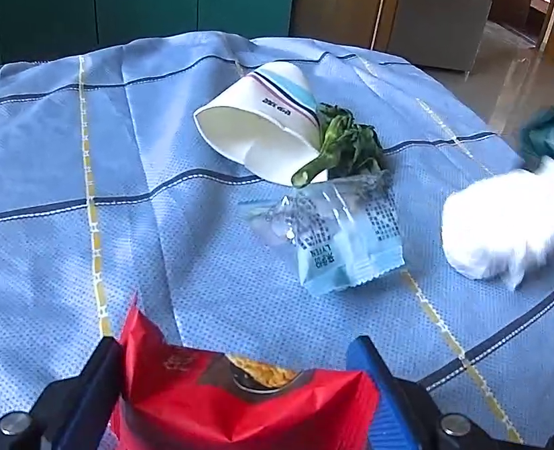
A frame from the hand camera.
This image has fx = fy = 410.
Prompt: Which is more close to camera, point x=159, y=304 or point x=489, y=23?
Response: point x=159, y=304

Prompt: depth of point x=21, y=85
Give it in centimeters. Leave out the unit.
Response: 31.4

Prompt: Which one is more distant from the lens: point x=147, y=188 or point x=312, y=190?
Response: point x=147, y=188

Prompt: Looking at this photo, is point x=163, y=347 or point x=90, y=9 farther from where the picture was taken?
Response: point x=90, y=9

